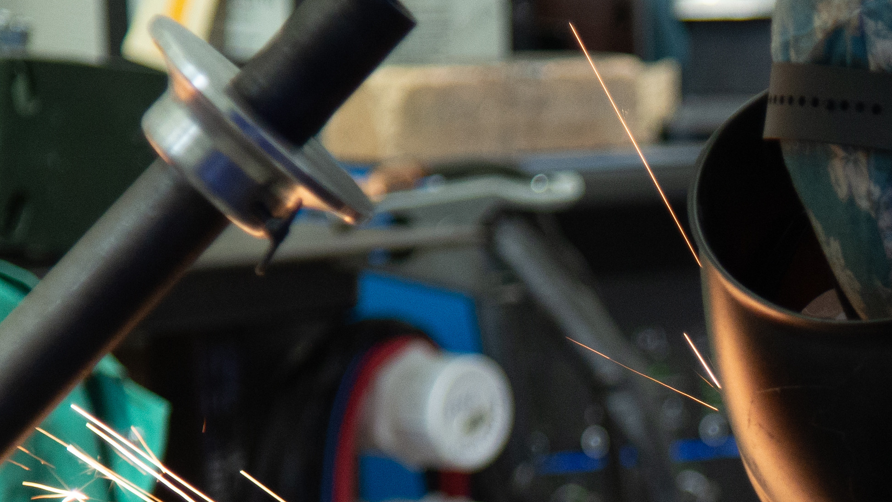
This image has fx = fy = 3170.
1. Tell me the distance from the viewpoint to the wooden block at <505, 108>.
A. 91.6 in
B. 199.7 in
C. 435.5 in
A
